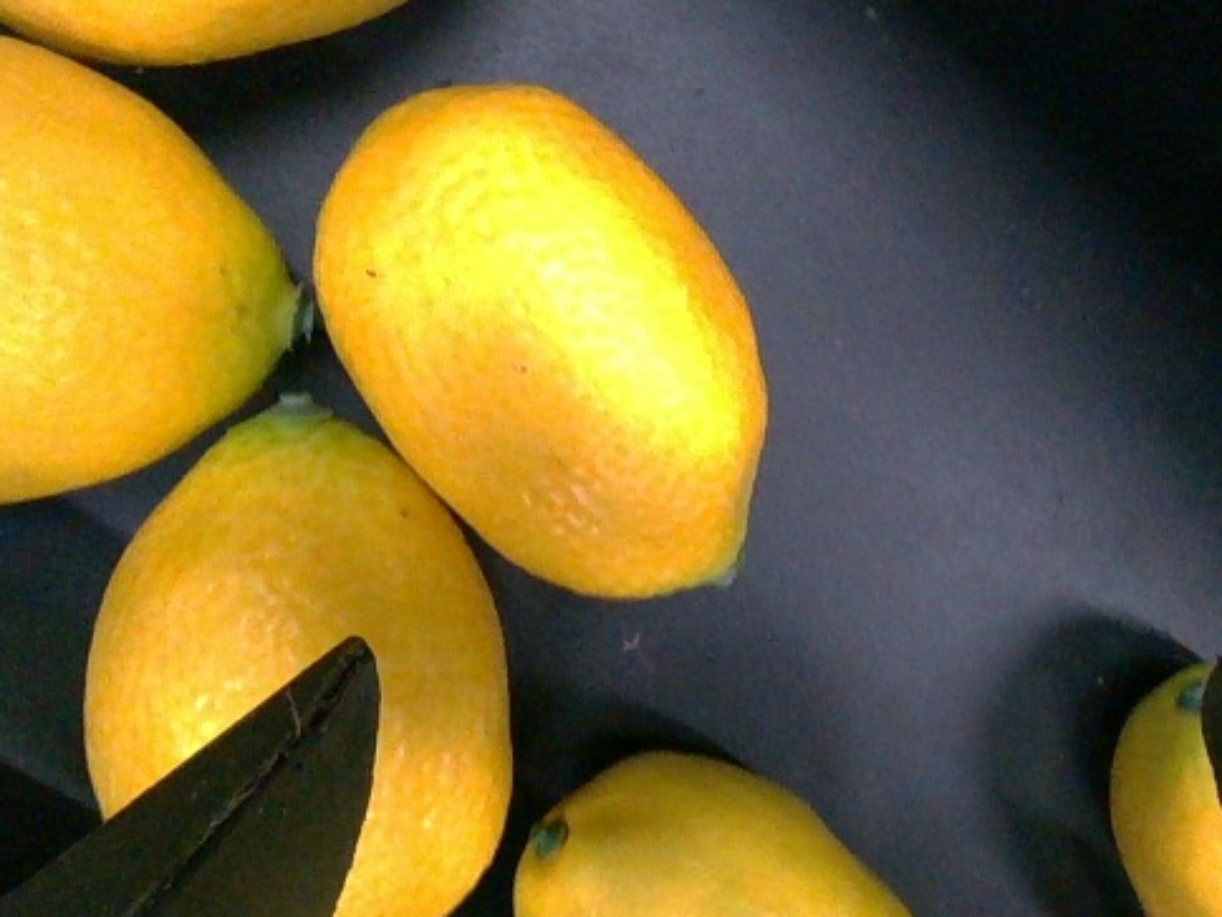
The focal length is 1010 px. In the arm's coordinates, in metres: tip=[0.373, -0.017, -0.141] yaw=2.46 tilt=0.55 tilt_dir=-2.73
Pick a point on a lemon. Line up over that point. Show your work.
Lemon: at (544, 332)
Where the gripper would land: (678, 602)
Gap right in the image ~ -0.020 m
Gap up in the image ~ 0.036 m
Image right, in the arm's axes = (cos(yaw), sin(yaw)) = (cos(2.46), sin(2.46)) = (-0.777, 0.630)
Image up, in the arm's axes = (-sin(yaw), cos(yaw)) = (-0.630, -0.777)
Move = gap right * image right + gap up * image up = -0.020 * (-0.777, 0.630) + 0.036 * (-0.630, -0.777) = (-0.007, -0.041) m
Goal = tip + move = (0.373, -0.017) + (-0.007, -0.041) = (0.366, -0.058) m
Length of the move = sqrt((-0.007)**2 + (-0.041)**2) = 0.042 m
Lined up to begin with (within 0.02 m)? 0.042 >= 0.02, so no
